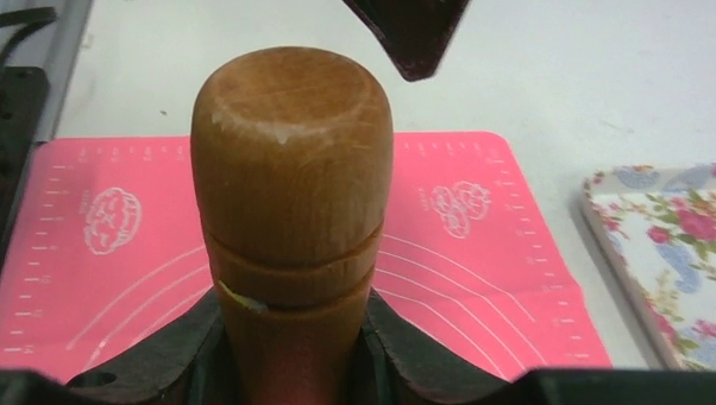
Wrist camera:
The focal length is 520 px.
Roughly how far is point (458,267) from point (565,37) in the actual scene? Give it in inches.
10.9 in
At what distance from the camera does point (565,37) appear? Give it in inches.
18.4 in
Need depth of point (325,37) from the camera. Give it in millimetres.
416 mm
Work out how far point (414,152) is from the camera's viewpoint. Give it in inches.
13.6 in
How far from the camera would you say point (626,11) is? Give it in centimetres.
51.2 cm
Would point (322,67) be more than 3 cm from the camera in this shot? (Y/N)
Y
